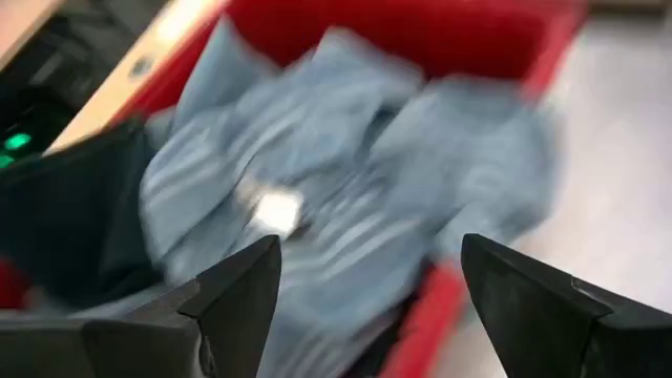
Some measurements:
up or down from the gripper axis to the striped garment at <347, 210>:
down
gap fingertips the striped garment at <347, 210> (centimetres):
17.2
